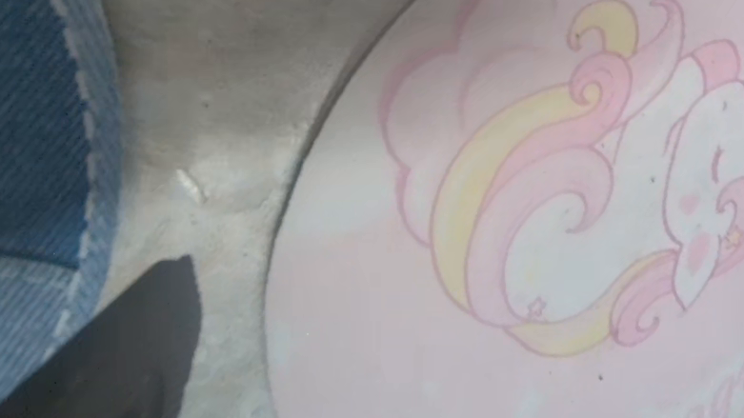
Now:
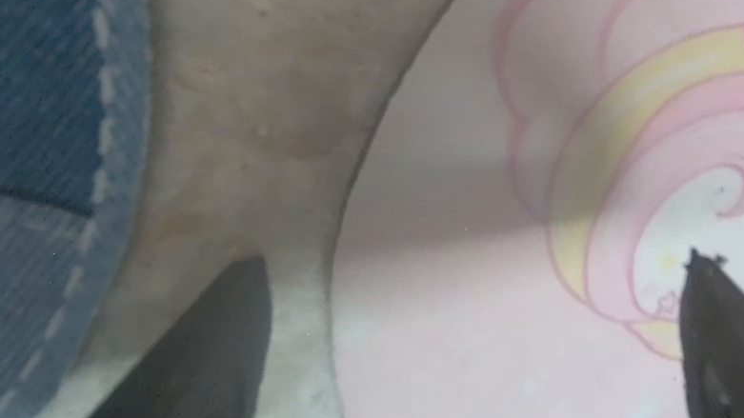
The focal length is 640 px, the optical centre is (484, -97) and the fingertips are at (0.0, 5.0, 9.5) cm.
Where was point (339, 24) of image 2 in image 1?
[263, 107]
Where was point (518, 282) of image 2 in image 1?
[413, 298]
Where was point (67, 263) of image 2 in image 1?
[57, 308]
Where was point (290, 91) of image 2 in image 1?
[227, 161]
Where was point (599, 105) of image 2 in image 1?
[463, 152]
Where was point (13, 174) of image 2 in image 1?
[20, 240]
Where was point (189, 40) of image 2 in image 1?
[152, 128]
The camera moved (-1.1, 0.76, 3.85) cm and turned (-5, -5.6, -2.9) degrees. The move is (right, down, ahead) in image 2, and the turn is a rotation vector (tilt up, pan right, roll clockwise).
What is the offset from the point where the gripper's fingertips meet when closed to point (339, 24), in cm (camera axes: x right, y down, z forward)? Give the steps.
Same point in image 1: (263, 107)
Lens distortion: small, but non-square pixels can throw off triangulation
Estimated depth ≈ 8.4 cm
Right of the camera = (x - centre x) · depth / focal length = (339 - 484) · 8.4 / 640 = -1.9 cm
Down from the camera = (y - centre y) · depth / focal length = (24 - (-97)) · 8.4 / 640 = 1.6 cm
Offset = (right, down, depth) - fingertips = (-1.9, 1.6, 8.4) - (0.0, 5.0, 9.5) = (-1.9, -3.4, -1.1) cm
Between the fingers? no
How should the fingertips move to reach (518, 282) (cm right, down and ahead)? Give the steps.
Same point in image 1: (413, 298)
Lens distortion: small, but non-square pixels can throw off triangulation
Estimated depth ≈ 10.7 cm
Right of the camera ≈ 0.6 cm
Down from the camera ≈ 5.9 cm
Offset = (right, down, depth) - fingertips = (0.6, 5.9, 10.7) - (0.0, 5.0, 9.5) = (0.6, 0.9, 1.2) cm
Between the fingers? maybe
